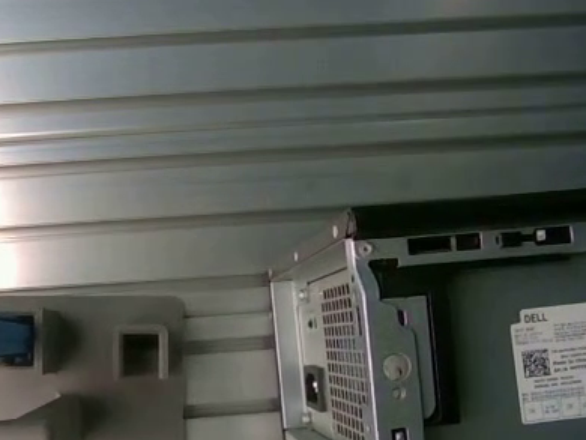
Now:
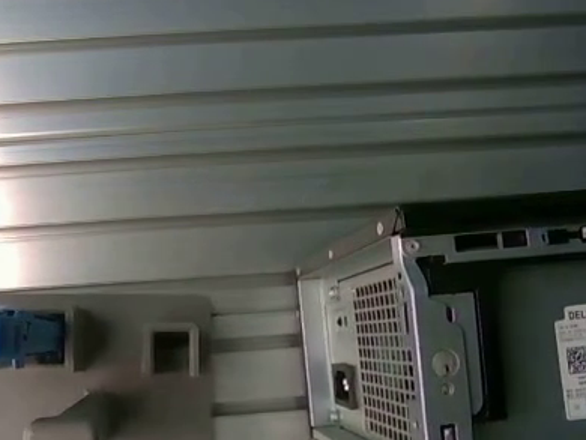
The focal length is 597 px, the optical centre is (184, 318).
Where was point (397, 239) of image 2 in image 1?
[350, 242]
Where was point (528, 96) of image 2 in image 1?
[502, 98]
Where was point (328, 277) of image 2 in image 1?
[299, 278]
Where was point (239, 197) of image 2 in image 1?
[212, 199]
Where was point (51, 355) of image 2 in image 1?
[21, 357]
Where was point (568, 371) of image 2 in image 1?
[524, 375]
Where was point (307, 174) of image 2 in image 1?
[280, 176]
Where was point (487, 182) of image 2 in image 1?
[461, 184]
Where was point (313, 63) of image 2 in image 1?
[286, 65]
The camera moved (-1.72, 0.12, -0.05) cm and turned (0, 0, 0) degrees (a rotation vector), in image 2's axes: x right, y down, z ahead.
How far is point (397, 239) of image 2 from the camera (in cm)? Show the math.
Match in image 1: (350, 242)
Lens distortion: small
Without the rotation = (350, 242) rotated by (0, 0, 0) degrees = (350, 242)
Disparity in x = 350 - 397 = -47 px
Pixels from centre = 350 - 184 = 166 px
Depth = (focal length × move right - pixels from centre × move ahead) / disparity = (597 × (-1.72) - 166 × (-0.05)) / (-47) = (-1026.84 - (-8.3)) / (-47) = -1018.54 / (-47) = 21.7 cm
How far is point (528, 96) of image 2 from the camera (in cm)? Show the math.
Match in image 1: (502, 98)
Lens distortion: small
Without the rotation = (502, 98) rotated by (0, 0, 0) degrees = (502, 98)
Disparity in x = 502 - 528 = -26 px
Pixels from centre = 502 - 184 = 318 px
Depth = (focal length × move right - pixels from centre × move ahead) / disparity = (597 × (-1.72) - 318 × (-0.05)) / (-26) = (-1026.84 - (-15.9)) / (-26) = -1010.94 / (-26) = 38.9 cm
